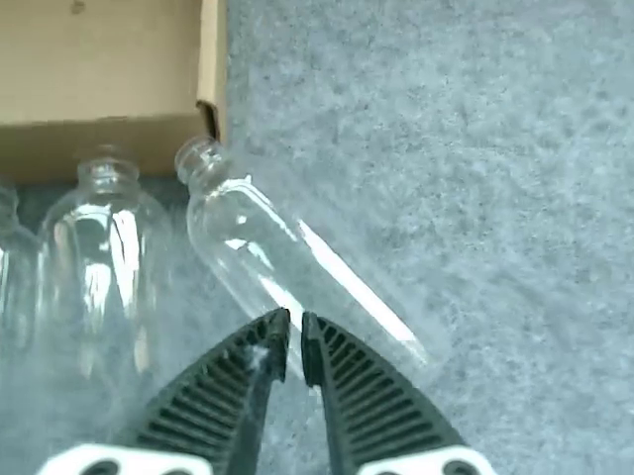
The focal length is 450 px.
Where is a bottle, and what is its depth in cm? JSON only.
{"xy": [102, 271], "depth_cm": 16.4}
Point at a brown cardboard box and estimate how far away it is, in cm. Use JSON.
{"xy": [97, 71], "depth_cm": 19.6}
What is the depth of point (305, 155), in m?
0.187
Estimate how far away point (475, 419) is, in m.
0.153
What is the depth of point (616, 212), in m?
0.185
